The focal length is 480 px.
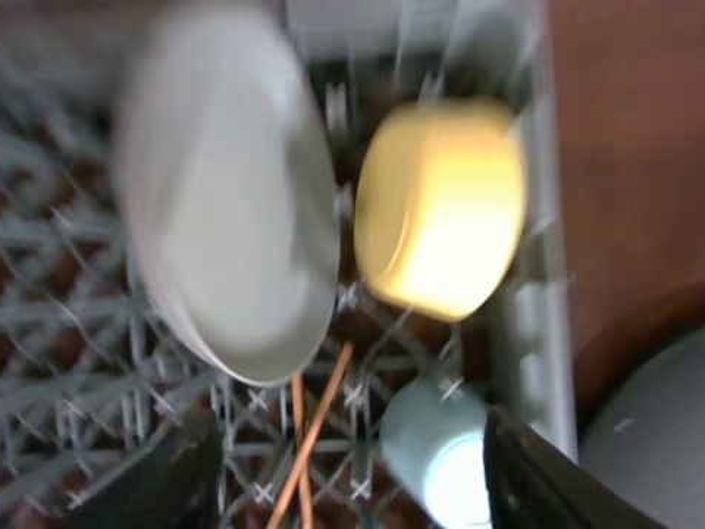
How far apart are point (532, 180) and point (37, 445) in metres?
0.378

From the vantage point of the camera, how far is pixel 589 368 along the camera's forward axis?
0.339m

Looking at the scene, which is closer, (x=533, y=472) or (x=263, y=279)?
(x=533, y=472)

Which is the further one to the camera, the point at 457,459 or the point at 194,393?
the point at 194,393

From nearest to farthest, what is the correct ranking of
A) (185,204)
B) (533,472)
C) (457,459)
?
1. (533,472)
2. (185,204)
3. (457,459)

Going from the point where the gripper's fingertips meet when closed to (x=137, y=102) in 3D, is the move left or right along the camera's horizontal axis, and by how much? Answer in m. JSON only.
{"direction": "left", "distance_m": 0.078}

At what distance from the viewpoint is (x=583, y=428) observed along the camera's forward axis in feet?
1.106

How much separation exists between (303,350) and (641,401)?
24.8cm

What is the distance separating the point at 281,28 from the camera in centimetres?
28.7

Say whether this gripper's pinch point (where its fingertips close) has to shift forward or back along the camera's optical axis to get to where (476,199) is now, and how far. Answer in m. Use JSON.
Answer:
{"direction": "forward", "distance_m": 0.119}

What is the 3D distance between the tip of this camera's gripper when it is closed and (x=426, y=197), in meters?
0.138

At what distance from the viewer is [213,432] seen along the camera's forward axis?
91 millimetres

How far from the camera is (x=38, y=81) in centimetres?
31.3

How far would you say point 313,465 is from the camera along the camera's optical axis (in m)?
0.334

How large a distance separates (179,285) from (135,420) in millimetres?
199

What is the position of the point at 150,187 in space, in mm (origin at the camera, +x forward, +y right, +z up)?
(177, -75, 28)

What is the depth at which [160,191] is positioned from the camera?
0.622ft

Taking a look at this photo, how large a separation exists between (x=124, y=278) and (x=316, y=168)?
0.160m

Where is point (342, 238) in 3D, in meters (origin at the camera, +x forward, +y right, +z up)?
(0.333, -0.007, 0.018)

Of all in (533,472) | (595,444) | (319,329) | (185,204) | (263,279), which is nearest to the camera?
(533,472)

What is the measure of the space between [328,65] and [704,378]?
0.342 meters

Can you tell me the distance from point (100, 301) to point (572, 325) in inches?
13.31

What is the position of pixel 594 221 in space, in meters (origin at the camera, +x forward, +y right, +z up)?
(0.342, 0.175, 0.031)

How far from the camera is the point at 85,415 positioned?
1.119 feet

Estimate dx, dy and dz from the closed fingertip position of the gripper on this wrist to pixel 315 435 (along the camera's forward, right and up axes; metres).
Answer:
(0.236, -0.026, -0.085)

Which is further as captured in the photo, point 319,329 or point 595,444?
point 595,444

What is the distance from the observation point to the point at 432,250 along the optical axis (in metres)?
0.217
